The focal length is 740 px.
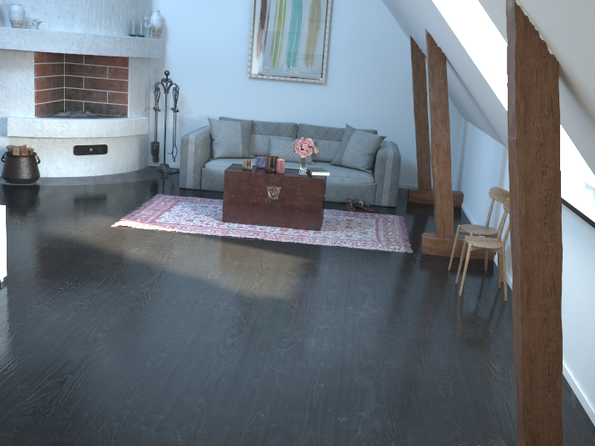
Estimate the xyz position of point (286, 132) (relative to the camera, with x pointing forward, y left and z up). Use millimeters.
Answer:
(8637, 129, 1061)

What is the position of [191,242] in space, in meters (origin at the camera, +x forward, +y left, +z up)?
(6.10, 0.87, -0.16)

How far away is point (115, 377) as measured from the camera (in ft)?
11.9

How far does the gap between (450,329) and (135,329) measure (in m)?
1.91

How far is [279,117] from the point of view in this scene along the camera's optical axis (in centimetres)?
926

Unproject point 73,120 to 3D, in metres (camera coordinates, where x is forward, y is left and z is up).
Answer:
(8.23, 2.47, 1.14)

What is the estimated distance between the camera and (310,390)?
3.63 meters

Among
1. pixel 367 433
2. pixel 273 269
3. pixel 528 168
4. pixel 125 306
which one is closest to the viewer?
pixel 528 168

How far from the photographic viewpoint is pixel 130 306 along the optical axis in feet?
15.0

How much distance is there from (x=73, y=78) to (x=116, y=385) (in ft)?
20.0

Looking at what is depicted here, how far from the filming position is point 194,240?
618 cm

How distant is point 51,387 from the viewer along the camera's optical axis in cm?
349

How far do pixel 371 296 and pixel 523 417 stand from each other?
94.7 inches

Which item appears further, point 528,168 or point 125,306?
point 125,306

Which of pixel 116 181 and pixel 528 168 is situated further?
pixel 116 181

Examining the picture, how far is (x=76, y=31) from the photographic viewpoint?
26.8 feet

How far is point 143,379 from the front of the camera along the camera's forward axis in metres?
3.62

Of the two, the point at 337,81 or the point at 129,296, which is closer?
the point at 129,296

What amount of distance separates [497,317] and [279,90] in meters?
5.14

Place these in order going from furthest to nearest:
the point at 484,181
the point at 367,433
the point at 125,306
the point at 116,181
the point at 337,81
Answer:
the point at 337,81 > the point at 116,181 > the point at 484,181 > the point at 125,306 > the point at 367,433

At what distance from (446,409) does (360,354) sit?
0.70m

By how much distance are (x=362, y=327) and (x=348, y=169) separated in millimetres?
3967

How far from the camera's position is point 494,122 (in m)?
5.77
